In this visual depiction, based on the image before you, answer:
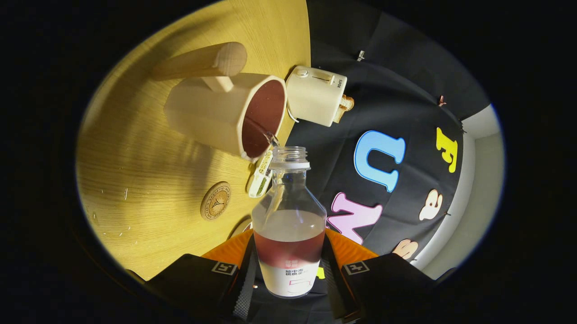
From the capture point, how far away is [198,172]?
184 mm

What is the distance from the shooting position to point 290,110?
1.514 ft

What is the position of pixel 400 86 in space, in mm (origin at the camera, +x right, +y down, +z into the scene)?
(776, -670, 677)

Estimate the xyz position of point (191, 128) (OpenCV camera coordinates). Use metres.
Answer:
(-0.080, -0.036, 0.092)

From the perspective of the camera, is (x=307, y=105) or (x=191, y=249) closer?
(x=191, y=249)

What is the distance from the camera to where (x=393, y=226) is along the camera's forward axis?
64.9 centimetres

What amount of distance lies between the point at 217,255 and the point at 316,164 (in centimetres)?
65.0

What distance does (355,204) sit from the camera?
0.670 meters

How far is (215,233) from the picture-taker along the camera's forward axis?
0.857ft

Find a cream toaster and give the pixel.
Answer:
(315, 95)

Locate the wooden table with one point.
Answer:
(149, 171)

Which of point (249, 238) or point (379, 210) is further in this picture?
point (379, 210)

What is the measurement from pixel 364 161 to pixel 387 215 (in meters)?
0.376

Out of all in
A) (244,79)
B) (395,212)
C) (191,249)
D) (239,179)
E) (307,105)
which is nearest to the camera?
(244,79)

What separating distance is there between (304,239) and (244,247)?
0.050 m

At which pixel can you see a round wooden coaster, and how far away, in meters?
(215, 200), 0.235 meters

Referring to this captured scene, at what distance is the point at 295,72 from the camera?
32.0 cm

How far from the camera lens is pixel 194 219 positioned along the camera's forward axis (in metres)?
0.190

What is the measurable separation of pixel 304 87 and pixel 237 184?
317mm

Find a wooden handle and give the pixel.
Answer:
(203, 62)

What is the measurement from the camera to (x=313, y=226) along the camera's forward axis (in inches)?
3.87

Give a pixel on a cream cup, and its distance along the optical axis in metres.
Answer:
(226, 114), 0.074 metres
